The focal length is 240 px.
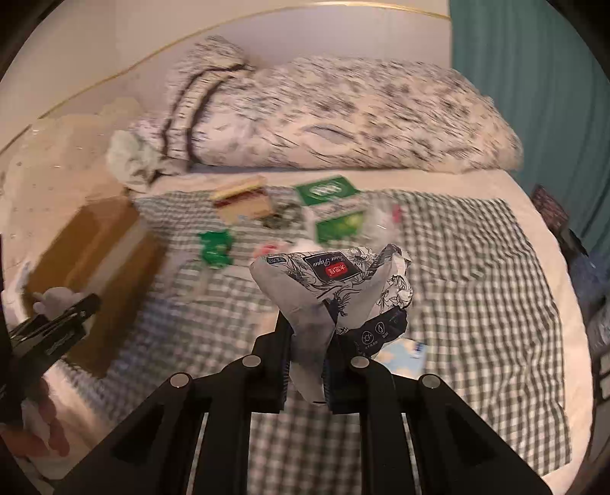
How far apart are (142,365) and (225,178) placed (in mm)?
510

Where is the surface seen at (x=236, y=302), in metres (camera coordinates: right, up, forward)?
(-0.097, -0.067, 0.321)

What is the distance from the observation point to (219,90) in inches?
19.21

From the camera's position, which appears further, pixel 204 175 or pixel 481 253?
pixel 204 175

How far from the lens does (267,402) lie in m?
0.062

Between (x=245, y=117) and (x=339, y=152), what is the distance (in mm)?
234

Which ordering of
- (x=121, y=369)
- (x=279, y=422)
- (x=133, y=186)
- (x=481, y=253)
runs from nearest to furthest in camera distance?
1. (x=279, y=422)
2. (x=121, y=369)
3. (x=481, y=253)
4. (x=133, y=186)

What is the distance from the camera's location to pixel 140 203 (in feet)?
1.866

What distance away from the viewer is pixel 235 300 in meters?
0.323

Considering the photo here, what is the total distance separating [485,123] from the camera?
441 mm

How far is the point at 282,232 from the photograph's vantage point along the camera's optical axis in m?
0.419

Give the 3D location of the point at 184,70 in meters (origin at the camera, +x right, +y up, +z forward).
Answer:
(-0.450, 0.693, 0.588)

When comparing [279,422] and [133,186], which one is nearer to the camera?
[279,422]

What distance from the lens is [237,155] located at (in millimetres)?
510

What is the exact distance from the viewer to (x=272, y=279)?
0.342 feet

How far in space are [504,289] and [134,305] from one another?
60.1 centimetres

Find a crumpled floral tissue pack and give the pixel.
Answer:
(335, 281)

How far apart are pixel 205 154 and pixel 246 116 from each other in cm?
14.1
